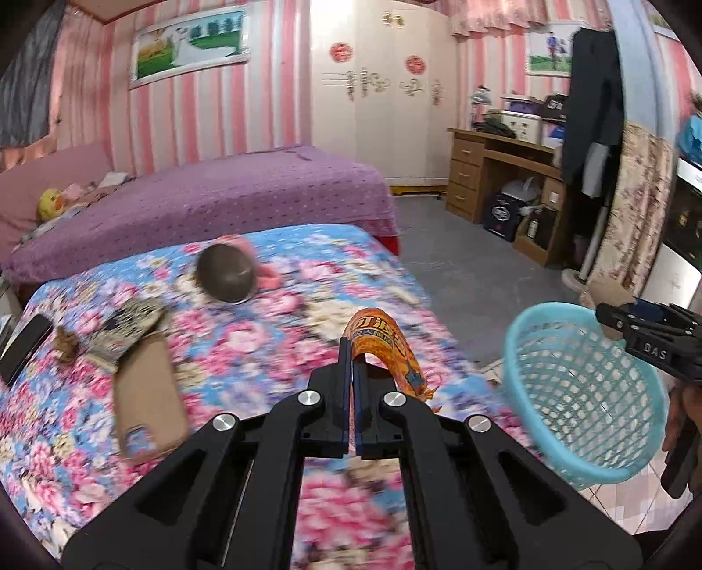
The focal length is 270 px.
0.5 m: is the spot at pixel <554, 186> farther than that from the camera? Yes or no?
Yes.

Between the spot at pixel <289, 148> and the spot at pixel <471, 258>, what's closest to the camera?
The spot at pixel <471, 258>.

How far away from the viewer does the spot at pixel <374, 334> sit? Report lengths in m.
0.13 m.

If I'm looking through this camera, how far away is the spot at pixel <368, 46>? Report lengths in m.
1.75 m.

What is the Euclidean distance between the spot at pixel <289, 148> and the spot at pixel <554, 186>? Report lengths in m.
2.09 m.

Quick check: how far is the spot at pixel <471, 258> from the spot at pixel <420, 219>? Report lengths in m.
0.67 m.

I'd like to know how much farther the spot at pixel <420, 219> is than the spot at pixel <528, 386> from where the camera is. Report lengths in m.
1.69 m.

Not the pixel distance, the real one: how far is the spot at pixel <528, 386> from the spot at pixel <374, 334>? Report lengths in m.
0.36 m.

